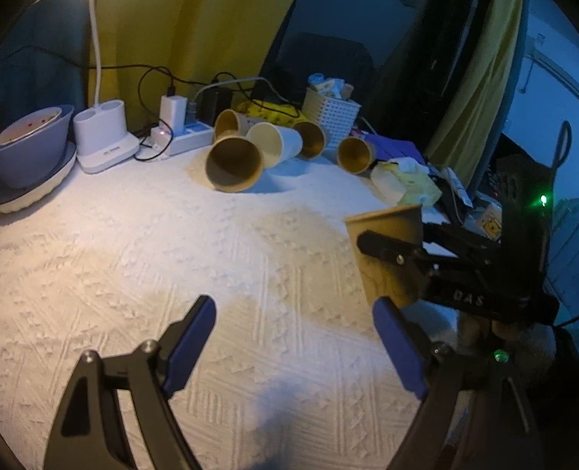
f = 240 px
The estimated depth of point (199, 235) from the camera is 0.220 m.
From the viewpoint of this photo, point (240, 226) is 0.247 m away.
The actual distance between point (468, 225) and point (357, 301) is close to 0.376 m.
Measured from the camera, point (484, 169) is 0.813 m away.
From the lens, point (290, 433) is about 0.115 m away.
